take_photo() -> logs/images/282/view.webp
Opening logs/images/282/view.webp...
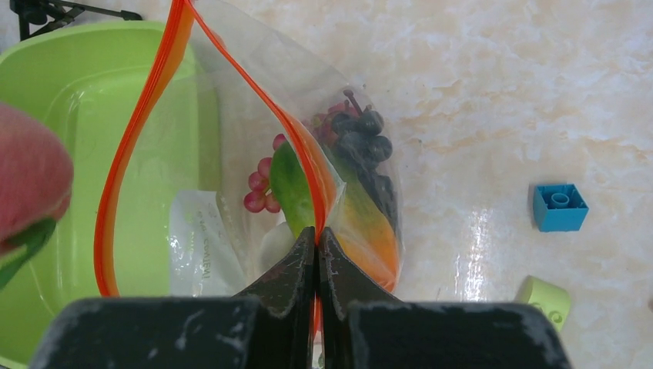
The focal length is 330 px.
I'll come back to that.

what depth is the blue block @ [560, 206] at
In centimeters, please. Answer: roughly 28.6 cm
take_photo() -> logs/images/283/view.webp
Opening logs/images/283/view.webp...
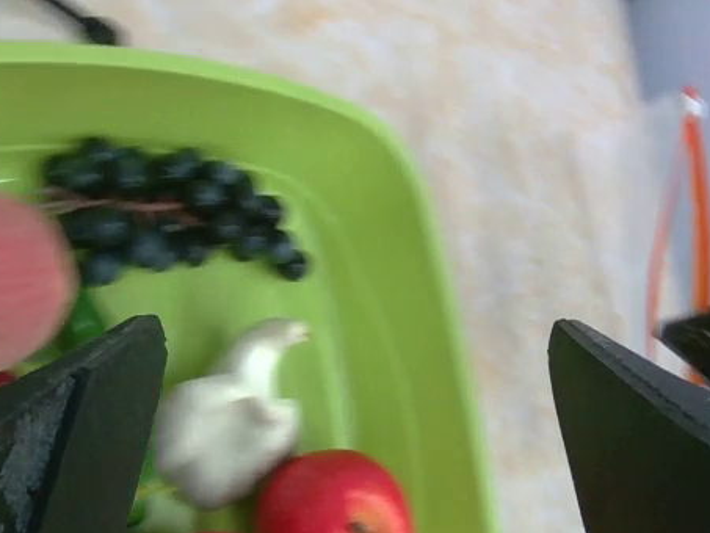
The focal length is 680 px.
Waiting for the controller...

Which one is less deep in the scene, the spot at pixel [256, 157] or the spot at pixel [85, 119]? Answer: the spot at pixel [85, 119]
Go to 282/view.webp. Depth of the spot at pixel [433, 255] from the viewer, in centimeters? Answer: roughly 32.9 cm
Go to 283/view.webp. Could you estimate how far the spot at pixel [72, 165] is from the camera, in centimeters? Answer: roughly 28.8 cm
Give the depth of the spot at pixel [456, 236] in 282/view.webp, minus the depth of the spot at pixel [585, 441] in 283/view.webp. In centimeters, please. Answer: 20.0 cm
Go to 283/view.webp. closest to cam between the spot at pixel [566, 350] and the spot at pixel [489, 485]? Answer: the spot at pixel [566, 350]
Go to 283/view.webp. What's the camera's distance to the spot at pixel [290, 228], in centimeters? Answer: roughly 40.0 cm
